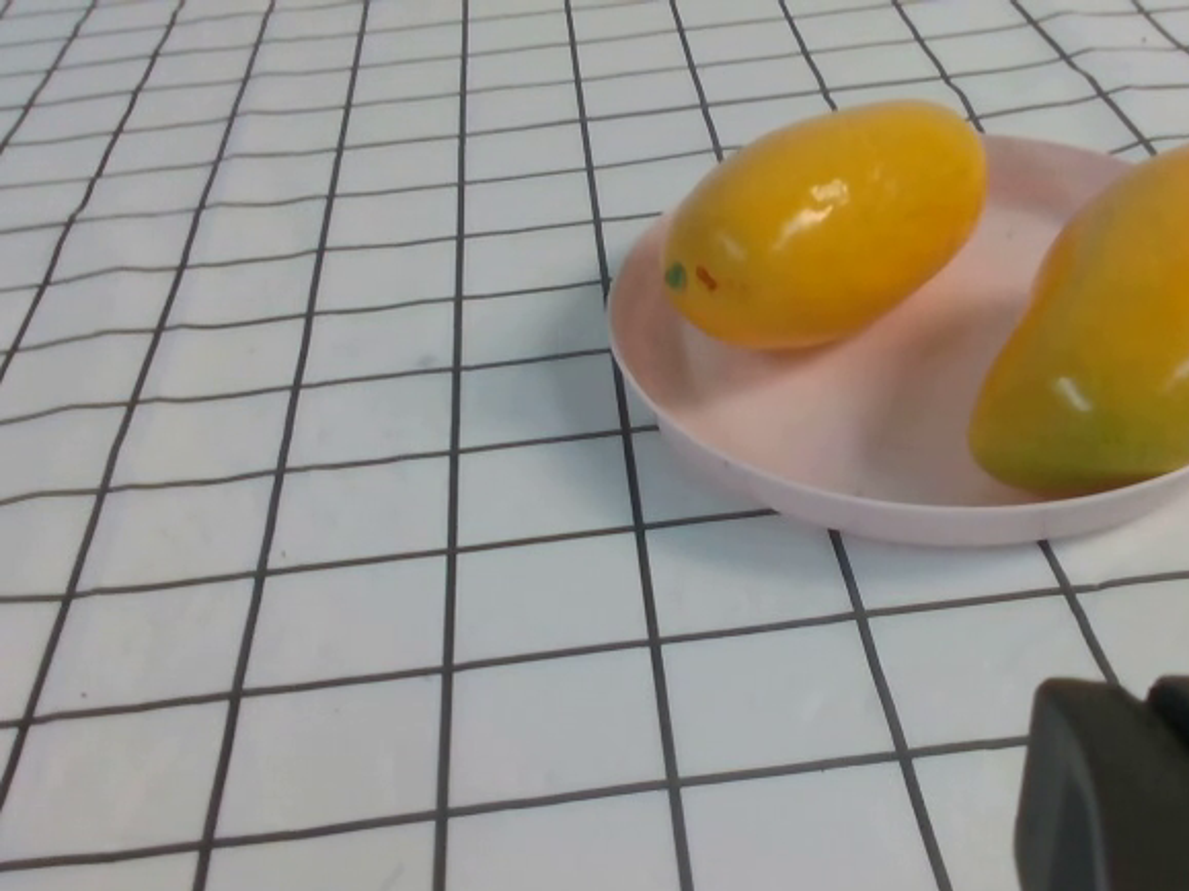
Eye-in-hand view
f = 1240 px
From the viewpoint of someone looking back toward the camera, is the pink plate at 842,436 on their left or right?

left

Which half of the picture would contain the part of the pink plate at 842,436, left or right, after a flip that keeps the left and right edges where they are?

right

